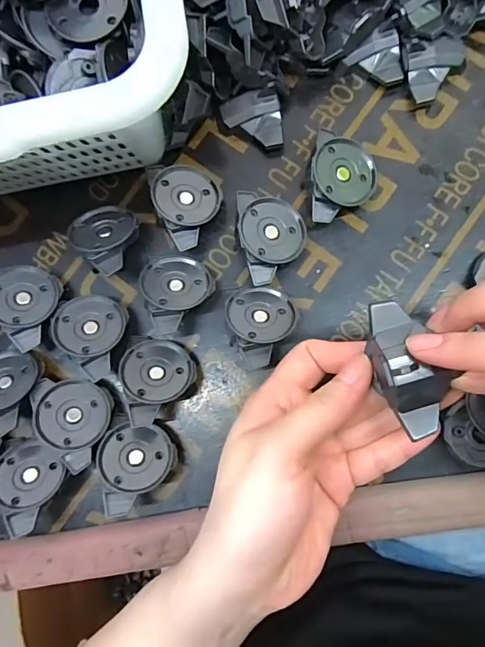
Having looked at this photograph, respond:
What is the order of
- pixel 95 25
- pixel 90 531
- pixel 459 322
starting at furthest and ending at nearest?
pixel 90 531
pixel 95 25
pixel 459 322

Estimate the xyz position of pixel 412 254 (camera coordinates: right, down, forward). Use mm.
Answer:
(109, -44, 277)

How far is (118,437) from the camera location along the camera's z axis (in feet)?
0.878

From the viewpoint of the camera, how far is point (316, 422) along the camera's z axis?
0.605ft

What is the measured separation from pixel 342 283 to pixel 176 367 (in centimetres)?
11.8

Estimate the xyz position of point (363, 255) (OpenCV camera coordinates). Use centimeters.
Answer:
(7.9, -4.3, 28.2)

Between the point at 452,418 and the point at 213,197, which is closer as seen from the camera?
the point at 452,418

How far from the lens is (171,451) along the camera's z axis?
0.878ft

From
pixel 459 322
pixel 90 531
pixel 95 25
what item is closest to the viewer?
pixel 459 322

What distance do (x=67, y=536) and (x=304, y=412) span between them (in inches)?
7.53

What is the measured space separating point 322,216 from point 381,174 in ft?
0.177

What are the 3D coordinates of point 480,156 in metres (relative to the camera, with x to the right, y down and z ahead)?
(0.154, -0.108, 0.281)

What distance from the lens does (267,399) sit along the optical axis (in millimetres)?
206

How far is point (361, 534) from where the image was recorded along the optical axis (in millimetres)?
251

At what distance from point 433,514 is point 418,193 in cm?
19.7

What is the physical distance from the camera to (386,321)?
193 millimetres

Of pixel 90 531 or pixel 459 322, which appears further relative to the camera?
pixel 90 531

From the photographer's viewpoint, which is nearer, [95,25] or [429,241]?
[95,25]

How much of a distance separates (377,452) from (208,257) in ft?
0.530

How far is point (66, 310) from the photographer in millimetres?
279

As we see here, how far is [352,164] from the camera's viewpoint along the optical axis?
0.273m

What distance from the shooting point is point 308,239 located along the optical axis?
0.936 feet

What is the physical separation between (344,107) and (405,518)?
264 mm
